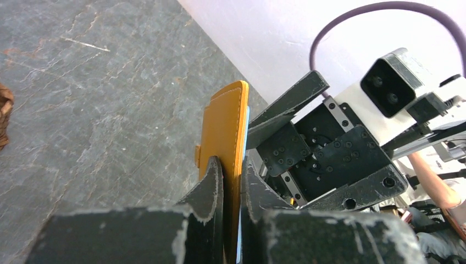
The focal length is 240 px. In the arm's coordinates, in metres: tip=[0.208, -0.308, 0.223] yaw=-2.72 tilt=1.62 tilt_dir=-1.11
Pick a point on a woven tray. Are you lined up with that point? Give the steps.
Woven tray: at (7, 98)
Going straight down, the gripper lands at: (113, 247)
Error right in the picture ≈ -0.143 m
Error up in the picture ≈ 0.070 m
Picture right, in the arm's axes = (cos(yaw), sin(yaw)) = (cos(-2.72), sin(-2.72)) = (-0.912, -0.409)
Picture up, in the arm's axes = (-sin(yaw), cos(yaw)) = (0.409, -0.912)
Move = error right × picture right + error up × picture up = -0.143 × (-0.912, -0.409) + 0.070 × (0.409, -0.912) = (0.159, -0.005) m
Goal = tip + move = (0.208, -0.308) + (0.159, -0.005) = (0.367, -0.313) m
Distance to move = √(0.159² + (-0.005)²) = 0.159 m
Lined up (within 0.02 m)? 0.159 ≥ 0.02, so no
